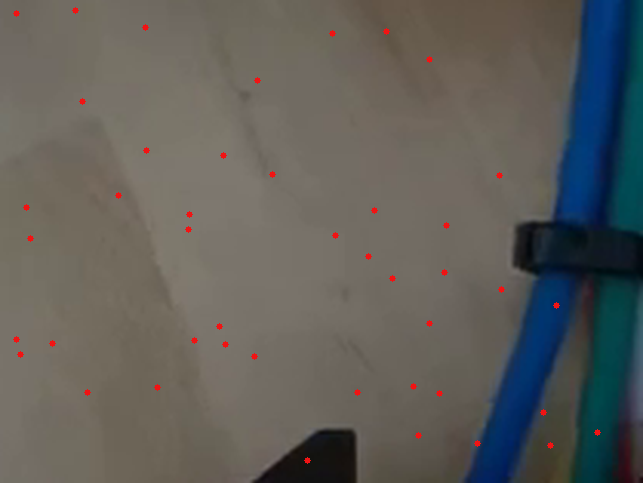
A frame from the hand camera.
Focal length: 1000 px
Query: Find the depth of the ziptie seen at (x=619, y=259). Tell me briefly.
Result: 10.9 cm or so.
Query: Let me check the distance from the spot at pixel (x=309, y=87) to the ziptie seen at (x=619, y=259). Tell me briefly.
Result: About 4.7 cm.
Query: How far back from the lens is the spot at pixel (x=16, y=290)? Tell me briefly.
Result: 13.2 cm.
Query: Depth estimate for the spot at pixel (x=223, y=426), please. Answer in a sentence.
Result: The depth is 12.1 cm.
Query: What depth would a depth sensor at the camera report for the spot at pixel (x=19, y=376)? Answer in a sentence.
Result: That's 12.9 cm.
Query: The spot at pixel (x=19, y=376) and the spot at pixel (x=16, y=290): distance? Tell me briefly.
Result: 1.1 cm
